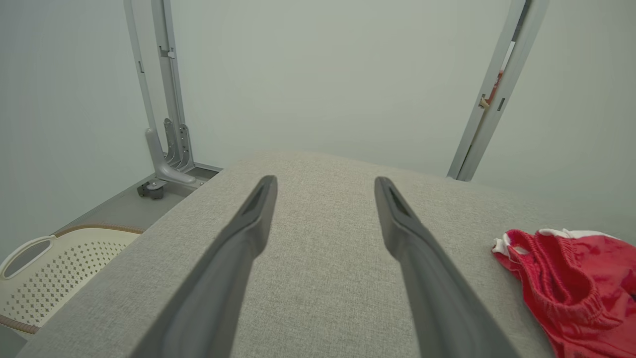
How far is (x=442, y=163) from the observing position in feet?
2.496

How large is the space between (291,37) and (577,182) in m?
0.940

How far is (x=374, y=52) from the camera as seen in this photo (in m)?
0.675

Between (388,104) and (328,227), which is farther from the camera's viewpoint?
(388,104)

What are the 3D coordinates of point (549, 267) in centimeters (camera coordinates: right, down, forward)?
(22.8, 9.5, 22.8)

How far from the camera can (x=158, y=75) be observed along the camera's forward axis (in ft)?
2.795

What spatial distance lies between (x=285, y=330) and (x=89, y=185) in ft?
2.580

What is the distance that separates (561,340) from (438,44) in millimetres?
659

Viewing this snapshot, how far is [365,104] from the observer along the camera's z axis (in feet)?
2.435

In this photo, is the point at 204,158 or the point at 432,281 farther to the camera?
the point at 204,158

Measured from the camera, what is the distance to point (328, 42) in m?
0.694

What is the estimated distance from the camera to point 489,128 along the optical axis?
686 mm

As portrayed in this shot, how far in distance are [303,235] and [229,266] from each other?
0.237 meters

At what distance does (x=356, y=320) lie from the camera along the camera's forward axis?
8.46 inches

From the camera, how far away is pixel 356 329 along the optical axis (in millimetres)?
209

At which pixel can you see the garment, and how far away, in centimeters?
[571, 289], 20.5 centimeters

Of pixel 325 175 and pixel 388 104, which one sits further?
pixel 388 104

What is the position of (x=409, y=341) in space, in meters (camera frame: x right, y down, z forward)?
(0.079, 0.146, 0.203)
